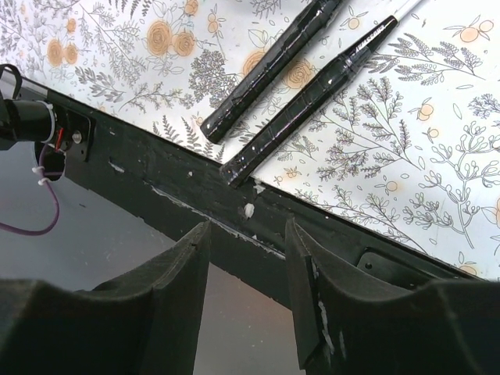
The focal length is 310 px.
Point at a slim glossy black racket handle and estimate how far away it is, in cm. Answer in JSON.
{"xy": [342, 69], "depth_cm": 25.9}
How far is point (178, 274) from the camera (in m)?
0.086
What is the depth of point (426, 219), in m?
0.265
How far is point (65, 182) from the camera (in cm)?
50.7
